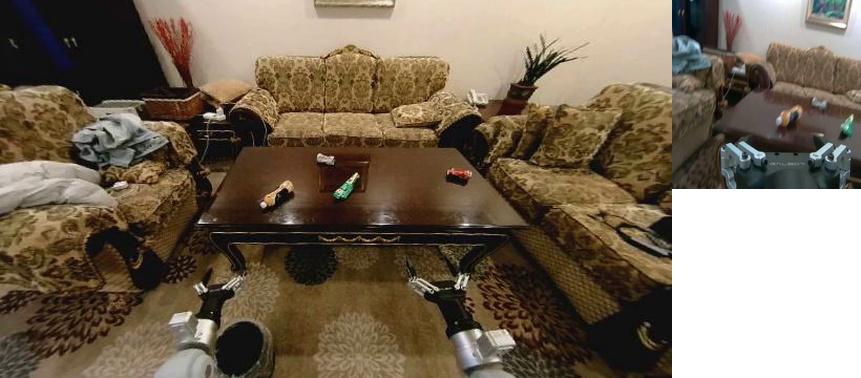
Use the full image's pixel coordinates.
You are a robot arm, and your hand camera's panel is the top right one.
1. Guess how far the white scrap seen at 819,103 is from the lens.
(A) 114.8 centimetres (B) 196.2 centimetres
A
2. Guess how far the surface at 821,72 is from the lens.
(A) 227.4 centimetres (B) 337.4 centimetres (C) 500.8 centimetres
A
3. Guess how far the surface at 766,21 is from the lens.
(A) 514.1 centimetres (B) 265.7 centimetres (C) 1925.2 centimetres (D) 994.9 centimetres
B
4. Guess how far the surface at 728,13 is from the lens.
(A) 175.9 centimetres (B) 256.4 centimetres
B
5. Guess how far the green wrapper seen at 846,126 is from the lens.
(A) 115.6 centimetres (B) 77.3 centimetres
B
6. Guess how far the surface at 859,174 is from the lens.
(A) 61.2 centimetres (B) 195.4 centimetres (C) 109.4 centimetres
A
